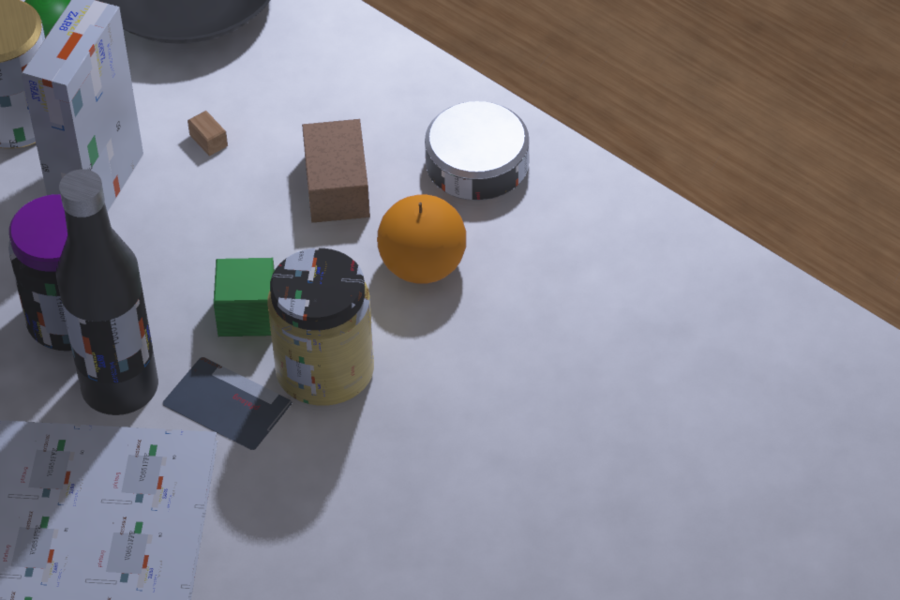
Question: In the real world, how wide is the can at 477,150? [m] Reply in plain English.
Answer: I'd put it at 0.08 metres.

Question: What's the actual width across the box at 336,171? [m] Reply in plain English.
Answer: roughly 0.05 metres

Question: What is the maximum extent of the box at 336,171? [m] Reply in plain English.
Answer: close to 0.08 metres

